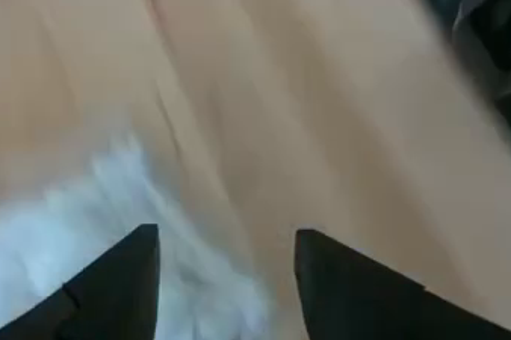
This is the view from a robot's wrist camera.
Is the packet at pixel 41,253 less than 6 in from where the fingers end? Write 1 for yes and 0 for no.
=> 1
